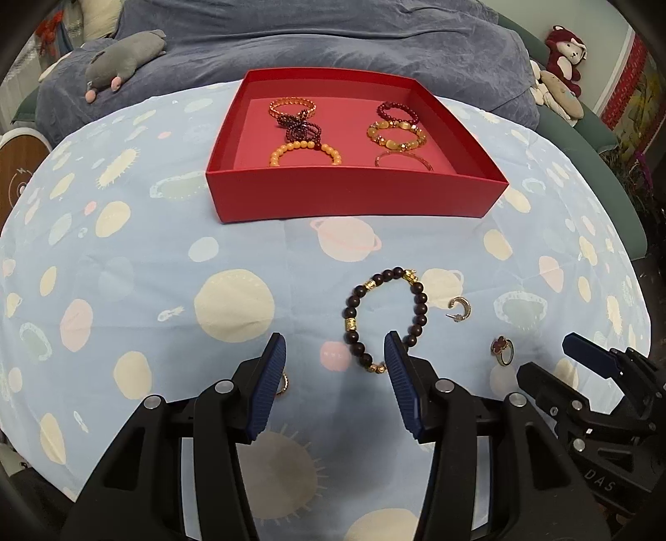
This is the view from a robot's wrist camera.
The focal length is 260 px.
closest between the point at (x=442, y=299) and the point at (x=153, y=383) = point at (x=153, y=383)
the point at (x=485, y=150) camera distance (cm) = 30
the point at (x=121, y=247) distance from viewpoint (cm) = 16
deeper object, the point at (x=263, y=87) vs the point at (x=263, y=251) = point at (x=263, y=87)
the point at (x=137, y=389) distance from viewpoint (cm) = 12
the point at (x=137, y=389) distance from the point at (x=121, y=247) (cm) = 12
